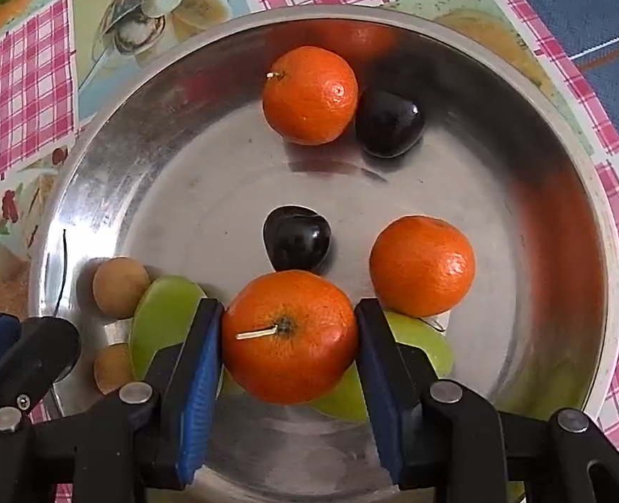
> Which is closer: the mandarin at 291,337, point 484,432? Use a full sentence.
Of the mandarin at 291,337 and point 484,432, the shallower in depth is point 484,432.
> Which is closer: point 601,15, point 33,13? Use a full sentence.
Of point 601,15 and point 33,13, the shallower in depth is point 601,15.
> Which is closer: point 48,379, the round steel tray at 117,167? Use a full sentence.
Of point 48,379 and the round steel tray at 117,167, the shallower in depth is point 48,379.
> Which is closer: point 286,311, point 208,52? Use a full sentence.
Of point 286,311 and point 208,52, the shallower in depth is point 286,311.
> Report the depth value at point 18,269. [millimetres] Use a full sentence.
From the lens, point 18,269 is about 203 mm away.
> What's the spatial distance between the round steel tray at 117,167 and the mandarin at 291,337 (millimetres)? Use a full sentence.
In the real scene, the round steel tray at 117,167 and the mandarin at 291,337 are separated by 127 mm, point to point.
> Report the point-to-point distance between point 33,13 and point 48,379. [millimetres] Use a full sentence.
The vector from point 33,13 to point 48,379 has a length of 276 mm.
